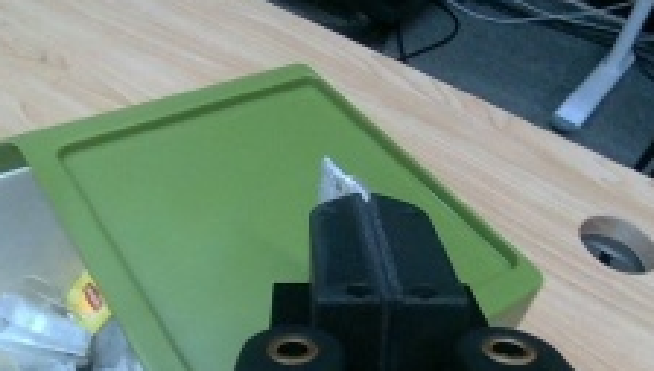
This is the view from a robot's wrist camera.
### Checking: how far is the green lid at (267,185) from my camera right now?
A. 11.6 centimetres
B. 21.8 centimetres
B

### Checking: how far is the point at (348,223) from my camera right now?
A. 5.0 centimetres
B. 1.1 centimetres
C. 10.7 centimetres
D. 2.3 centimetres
C

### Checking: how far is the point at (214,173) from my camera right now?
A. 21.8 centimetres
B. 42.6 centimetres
A

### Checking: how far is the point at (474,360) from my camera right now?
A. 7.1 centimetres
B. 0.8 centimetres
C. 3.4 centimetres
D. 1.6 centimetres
A

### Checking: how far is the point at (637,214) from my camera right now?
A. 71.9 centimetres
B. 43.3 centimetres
B

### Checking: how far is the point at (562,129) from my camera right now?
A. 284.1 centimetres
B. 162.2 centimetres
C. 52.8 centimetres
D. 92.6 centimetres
B

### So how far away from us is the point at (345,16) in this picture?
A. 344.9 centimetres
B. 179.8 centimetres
B

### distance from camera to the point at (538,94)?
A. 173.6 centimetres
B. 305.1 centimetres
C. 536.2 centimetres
A

